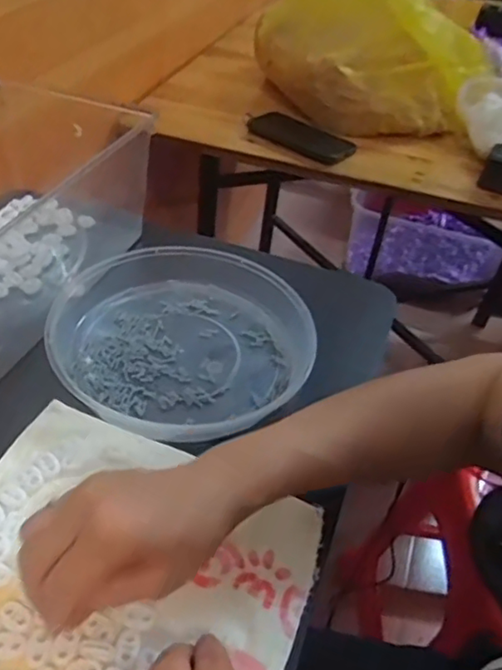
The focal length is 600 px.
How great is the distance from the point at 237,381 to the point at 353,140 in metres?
0.600

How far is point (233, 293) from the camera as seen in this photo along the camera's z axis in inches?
24.53

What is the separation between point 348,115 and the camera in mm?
961

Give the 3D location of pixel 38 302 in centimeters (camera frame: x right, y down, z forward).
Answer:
(-21.7, -3.4, 58.9)

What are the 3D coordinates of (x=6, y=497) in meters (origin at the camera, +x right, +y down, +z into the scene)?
(-0.177, 0.118, 0.418)

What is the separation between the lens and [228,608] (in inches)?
15.31

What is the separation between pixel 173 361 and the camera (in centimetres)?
54.4

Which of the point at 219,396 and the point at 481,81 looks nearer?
the point at 219,396

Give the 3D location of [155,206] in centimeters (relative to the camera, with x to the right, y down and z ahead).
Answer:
(-25.1, -33.4, 152.7)

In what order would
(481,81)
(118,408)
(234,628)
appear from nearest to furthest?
1. (234,628)
2. (118,408)
3. (481,81)

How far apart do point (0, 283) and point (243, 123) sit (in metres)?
0.551

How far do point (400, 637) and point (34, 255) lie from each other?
3.319 feet

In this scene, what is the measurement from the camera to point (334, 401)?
417mm

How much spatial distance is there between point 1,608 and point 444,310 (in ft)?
6.024

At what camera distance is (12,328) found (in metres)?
0.555

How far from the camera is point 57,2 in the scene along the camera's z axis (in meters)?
1.262

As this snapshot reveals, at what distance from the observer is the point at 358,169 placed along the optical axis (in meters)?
0.908

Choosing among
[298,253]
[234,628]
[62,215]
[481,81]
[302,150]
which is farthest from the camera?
[298,253]

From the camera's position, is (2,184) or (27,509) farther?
(2,184)

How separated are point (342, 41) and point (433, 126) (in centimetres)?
20.4

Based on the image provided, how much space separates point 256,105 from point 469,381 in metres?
0.856

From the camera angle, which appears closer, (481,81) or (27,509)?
(27,509)

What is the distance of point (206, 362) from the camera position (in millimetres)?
548
